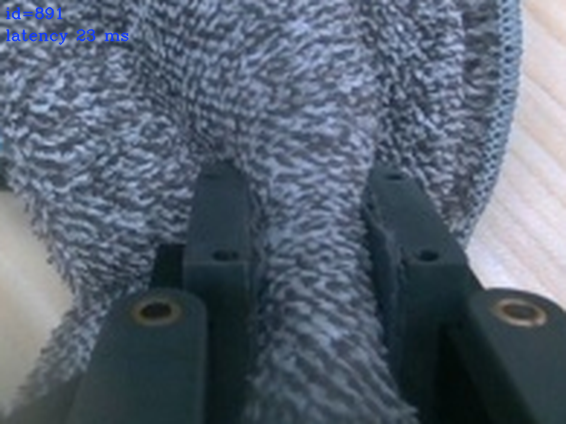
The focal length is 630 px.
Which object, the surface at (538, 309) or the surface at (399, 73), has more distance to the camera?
The surface at (399, 73)
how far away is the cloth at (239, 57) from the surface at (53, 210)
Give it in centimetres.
3.5 cm
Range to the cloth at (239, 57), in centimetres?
9.2 cm
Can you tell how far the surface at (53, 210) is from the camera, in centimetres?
8.9 cm
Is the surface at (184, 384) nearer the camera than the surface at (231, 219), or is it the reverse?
The surface at (184, 384)
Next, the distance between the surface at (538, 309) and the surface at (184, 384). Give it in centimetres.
4.1 cm
